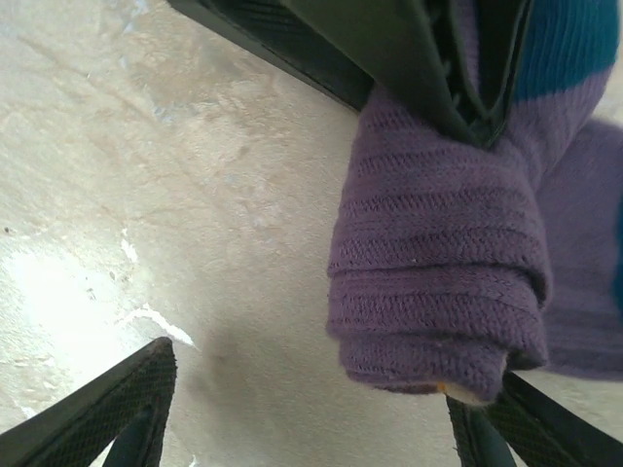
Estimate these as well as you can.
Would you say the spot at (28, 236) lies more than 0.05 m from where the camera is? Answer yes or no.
yes

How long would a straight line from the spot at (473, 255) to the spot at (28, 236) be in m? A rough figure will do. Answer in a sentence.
The vector from the spot at (473, 255) to the spot at (28, 236) has a length of 0.12 m.

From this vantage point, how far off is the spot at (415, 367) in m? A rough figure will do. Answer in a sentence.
The spot at (415, 367) appears at a camera distance of 0.07 m.

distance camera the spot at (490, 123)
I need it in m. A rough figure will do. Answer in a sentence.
From where the picture was taken, the spot at (490, 123) is about 0.09 m away.

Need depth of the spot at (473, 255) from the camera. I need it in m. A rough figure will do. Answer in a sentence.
From where the picture was taken, the spot at (473, 255) is about 0.07 m away.

